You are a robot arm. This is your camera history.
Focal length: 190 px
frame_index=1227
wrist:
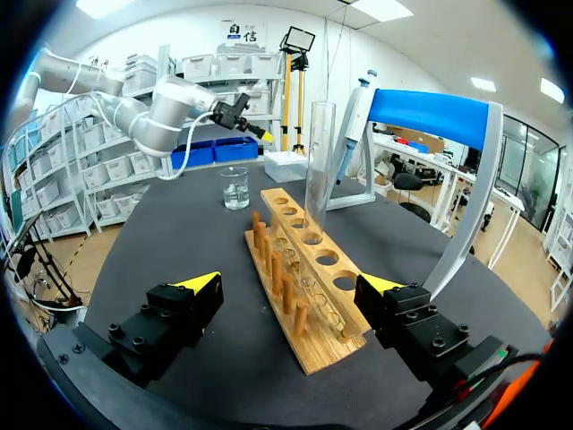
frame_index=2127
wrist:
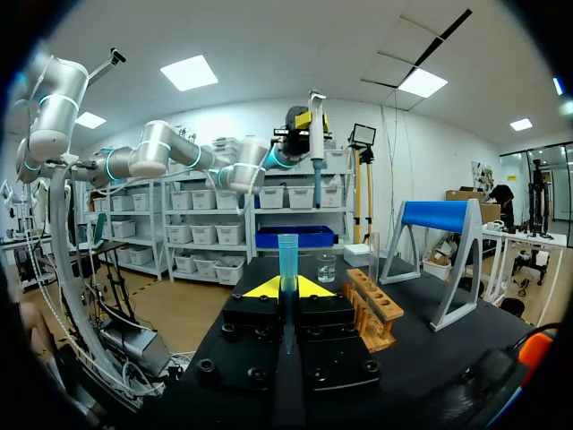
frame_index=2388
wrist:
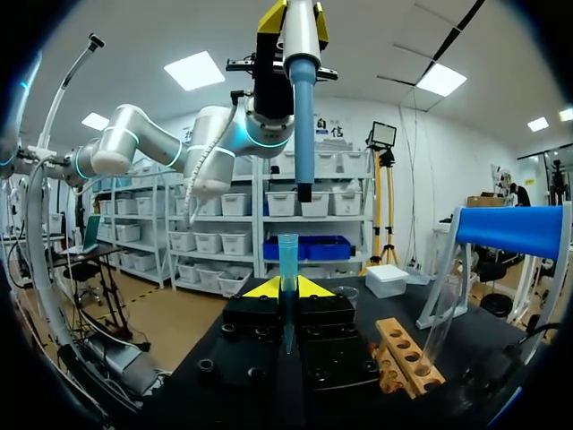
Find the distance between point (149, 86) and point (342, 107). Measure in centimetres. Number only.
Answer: 271.9
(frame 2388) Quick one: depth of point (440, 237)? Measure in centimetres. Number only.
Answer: 216.1
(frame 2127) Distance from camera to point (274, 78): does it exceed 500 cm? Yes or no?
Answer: No.
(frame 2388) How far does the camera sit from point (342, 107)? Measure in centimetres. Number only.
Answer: 233.7
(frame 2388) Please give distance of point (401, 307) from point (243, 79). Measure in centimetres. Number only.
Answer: 257.4
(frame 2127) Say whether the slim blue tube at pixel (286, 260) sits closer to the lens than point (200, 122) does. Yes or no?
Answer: Yes.
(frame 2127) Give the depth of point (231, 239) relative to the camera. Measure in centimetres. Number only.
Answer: 208.2
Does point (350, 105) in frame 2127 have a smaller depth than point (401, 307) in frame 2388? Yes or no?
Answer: No.
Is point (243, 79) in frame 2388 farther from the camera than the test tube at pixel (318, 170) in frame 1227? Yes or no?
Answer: Yes.
